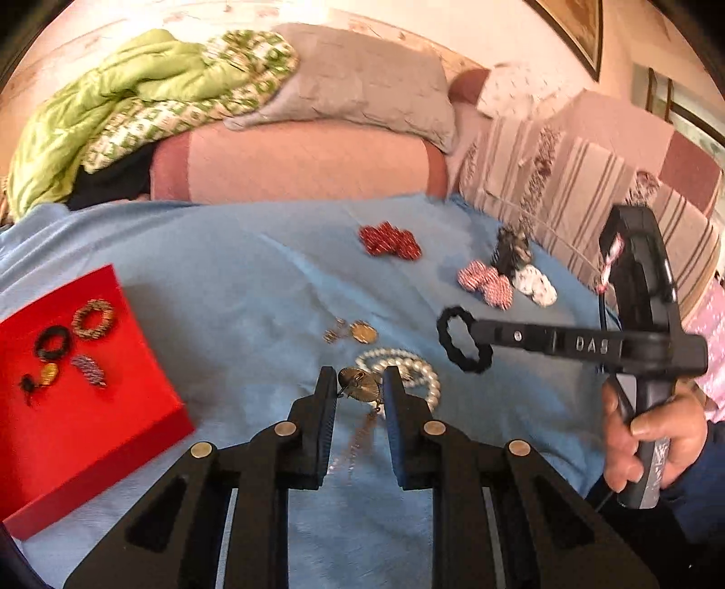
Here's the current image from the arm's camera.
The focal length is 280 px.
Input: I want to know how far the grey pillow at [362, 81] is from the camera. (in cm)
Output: 55.4
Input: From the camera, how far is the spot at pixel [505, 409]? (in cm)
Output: 22.6
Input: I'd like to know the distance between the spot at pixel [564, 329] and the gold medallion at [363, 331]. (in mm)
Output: 198
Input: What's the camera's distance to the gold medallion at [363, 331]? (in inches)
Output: 11.3
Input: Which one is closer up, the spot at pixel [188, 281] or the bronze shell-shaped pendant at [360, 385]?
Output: bronze shell-shaped pendant at [360, 385]
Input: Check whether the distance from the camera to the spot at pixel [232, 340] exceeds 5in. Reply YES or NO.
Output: YES
